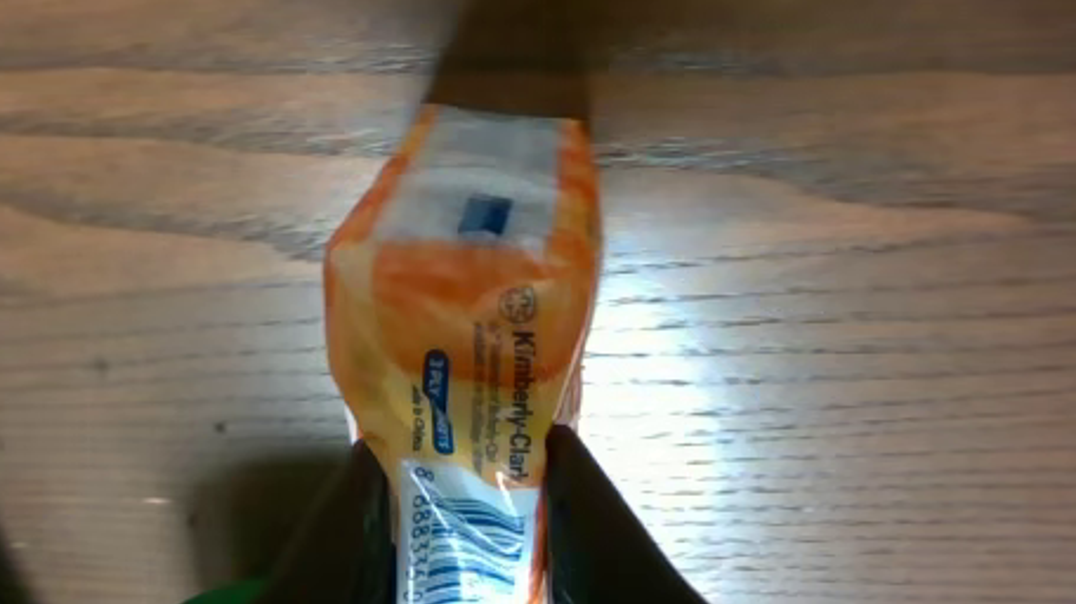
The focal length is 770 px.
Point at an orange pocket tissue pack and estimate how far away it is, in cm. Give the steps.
Position in the image: (466, 244)
Edge pixels: (333, 376), (576, 376)
Size in the image = 576 - 333 = 243 px
True size ~ 2.7 cm
Depth = focal length * true size / size in the image = 770 * 2.7 / 243 = 8.6 cm
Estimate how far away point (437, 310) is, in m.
0.079
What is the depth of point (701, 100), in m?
0.114
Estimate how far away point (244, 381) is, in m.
0.149
